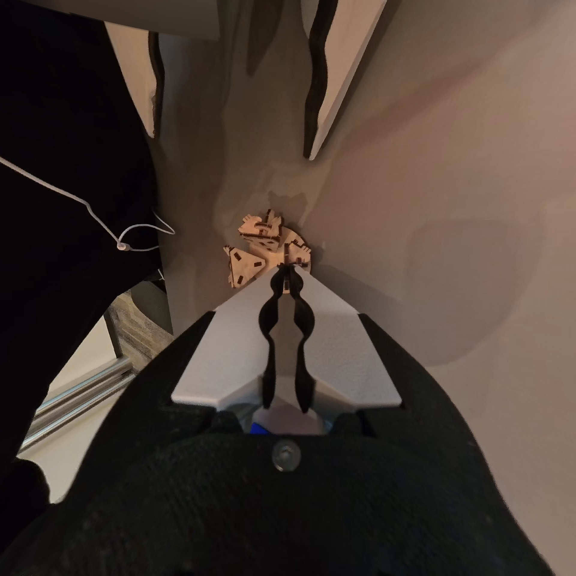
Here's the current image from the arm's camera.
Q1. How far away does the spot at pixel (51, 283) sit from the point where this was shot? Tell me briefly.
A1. Roughly 19.3 cm from the viewpoint.

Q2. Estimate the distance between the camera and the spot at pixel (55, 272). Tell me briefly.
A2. Roughly 19.6 cm from the viewpoint.

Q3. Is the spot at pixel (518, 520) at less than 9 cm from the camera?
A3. No.

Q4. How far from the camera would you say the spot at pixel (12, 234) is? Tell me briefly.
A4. I'd say 16.9 cm.

